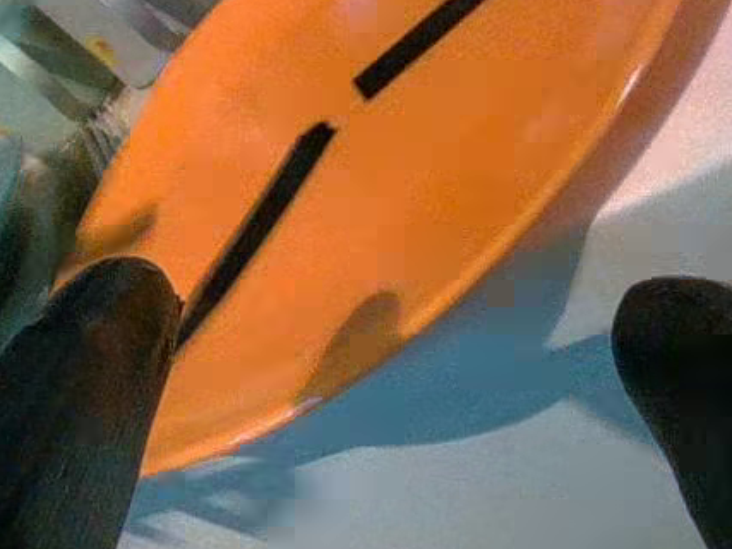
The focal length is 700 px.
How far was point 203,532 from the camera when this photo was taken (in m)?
0.258

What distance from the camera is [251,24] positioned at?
0.273 metres

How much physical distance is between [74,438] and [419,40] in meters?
0.150

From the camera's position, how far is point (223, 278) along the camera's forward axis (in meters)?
0.188

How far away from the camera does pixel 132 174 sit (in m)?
0.266

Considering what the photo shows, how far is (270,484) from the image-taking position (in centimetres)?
22.6

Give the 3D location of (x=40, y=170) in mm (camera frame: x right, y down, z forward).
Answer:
(-165, -53, 343)

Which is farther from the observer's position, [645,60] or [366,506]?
[366,506]

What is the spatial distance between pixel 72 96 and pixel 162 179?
15.8cm

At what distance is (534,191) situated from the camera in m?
0.122

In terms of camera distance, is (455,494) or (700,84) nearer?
(700,84)

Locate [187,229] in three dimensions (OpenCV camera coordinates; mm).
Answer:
(-60, -15, 230)

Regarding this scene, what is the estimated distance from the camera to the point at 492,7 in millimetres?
175

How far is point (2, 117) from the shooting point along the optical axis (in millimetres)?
375

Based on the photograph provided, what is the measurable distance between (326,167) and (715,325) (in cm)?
12.2

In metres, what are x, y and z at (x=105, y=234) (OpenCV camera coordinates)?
(-0.097, -0.015, 0.254)

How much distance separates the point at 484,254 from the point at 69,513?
78 millimetres

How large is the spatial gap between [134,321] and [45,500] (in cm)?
2.8

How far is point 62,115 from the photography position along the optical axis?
370mm

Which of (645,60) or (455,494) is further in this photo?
(455,494)

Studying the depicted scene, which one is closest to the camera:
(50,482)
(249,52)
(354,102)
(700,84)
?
(50,482)

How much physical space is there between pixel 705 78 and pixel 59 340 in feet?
0.354

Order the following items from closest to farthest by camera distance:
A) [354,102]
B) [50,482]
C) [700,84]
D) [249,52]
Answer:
[50,482], [700,84], [354,102], [249,52]
